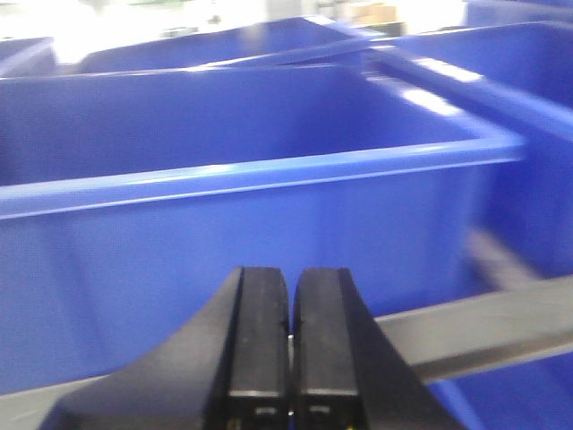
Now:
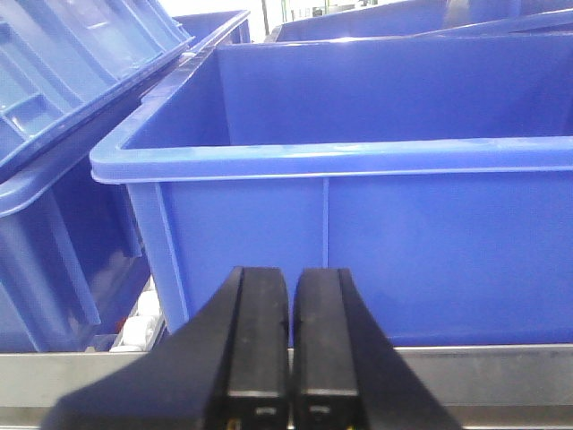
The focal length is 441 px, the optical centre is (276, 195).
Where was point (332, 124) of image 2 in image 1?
[137, 155]
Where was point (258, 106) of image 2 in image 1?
[52, 140]
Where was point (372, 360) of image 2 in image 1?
on the gripper
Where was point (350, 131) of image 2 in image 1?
[156, 159]
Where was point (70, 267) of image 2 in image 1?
out of view
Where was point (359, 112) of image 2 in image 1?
[162, 141]
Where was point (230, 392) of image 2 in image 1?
on the gripper
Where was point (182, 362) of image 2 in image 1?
on the gripper
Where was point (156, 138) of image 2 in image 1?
out of view
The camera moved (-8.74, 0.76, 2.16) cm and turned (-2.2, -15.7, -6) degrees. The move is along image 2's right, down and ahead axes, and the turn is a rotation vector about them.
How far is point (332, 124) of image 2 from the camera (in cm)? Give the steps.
Match in image 1: (137, 155)
Lens distortion: small
Corrected for the turn = (137, 155) rotated by (2.2, 15.7, 6) degrees = (267, 132)
Disparity in x = 267 - 332 = -65 px
Pixels from centre = 267 - 276 = -9 px
Depth = (focal length * move right - pixels from centre * move ahead) / disparity = (441 * (-8.74) - (-9) * 2.16) / (-65) = (-3854.34 - (-19.44)) / (-65) = -3834.9 / (-65) = 59.0 cm
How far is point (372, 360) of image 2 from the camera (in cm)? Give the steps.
Match in image 1: it moves with the camera, so can't triangulate
Depth by eye ~ 7.9 cm
